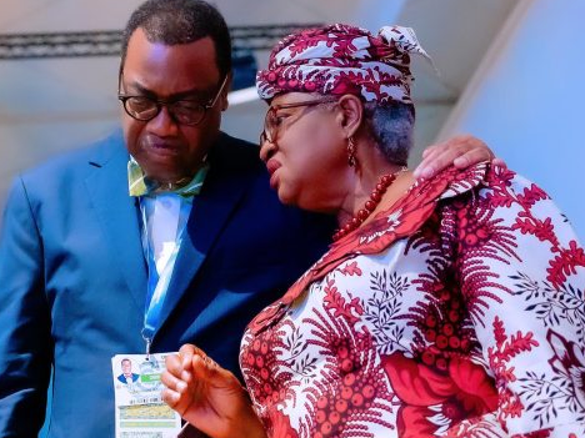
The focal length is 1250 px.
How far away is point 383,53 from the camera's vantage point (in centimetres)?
178

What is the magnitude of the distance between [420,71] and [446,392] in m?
5.96

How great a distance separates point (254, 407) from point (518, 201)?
1.63 feet

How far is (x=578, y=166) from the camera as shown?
5.10 m

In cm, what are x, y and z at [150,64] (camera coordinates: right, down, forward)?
(-23, -26, 206)

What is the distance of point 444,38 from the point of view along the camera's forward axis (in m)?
7.01

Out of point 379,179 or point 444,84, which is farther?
point 444,84

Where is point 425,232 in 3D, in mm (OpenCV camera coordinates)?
(168, 17, 1572)

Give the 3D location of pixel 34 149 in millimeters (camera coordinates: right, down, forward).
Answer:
(-1679, -455, 8115)

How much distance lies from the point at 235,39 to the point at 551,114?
1987 mm

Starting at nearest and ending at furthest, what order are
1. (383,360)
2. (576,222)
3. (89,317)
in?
(383,360)
(89,317)
(576,222)

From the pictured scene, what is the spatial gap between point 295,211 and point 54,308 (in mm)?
438

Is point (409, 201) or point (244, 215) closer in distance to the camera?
point (409, 201)

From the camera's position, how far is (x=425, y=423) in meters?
1.50

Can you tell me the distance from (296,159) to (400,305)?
13.0 inches

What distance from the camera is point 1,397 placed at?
2084 millimetres

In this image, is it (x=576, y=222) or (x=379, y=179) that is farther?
(x=576, y=222)

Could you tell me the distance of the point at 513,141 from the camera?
6.21m

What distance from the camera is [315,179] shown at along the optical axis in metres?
1.78

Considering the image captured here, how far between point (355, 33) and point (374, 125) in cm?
14

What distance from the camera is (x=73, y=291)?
2.05 metres

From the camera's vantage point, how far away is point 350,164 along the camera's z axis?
178 centimetres

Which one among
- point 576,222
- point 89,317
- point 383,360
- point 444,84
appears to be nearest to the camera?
point 383,360
